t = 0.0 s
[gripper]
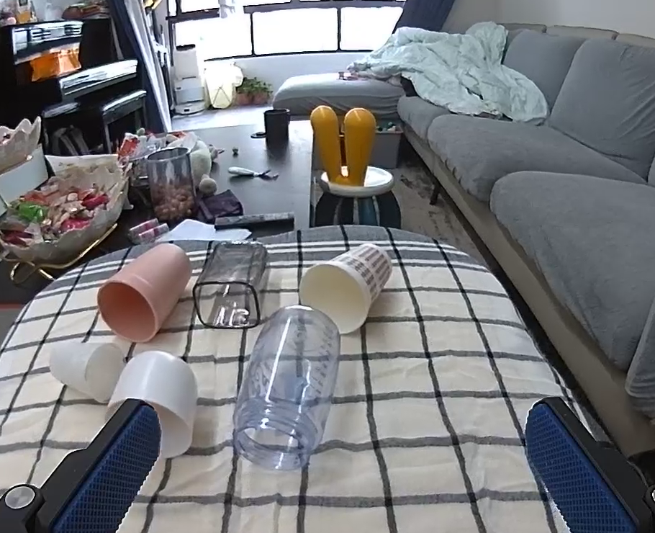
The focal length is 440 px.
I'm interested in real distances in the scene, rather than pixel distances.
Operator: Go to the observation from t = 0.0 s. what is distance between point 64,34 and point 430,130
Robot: 2.49 m
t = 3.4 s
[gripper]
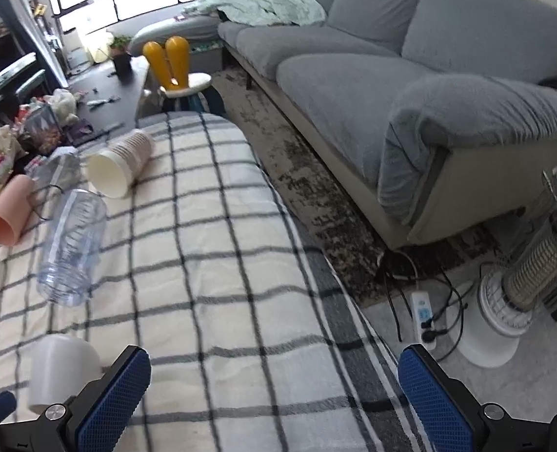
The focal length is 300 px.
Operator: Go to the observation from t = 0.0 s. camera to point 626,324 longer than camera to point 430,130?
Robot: no
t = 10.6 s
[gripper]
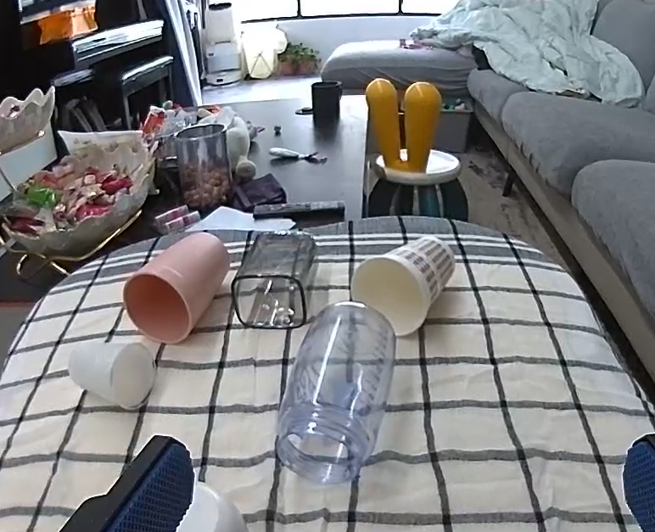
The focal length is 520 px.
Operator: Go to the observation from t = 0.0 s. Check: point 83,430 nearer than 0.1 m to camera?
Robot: no
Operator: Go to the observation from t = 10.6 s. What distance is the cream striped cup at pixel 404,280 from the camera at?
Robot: 0.43 m
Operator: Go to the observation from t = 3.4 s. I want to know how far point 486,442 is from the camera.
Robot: 0.05 m
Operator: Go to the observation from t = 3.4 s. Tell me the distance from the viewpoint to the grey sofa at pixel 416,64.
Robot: 0.99 m
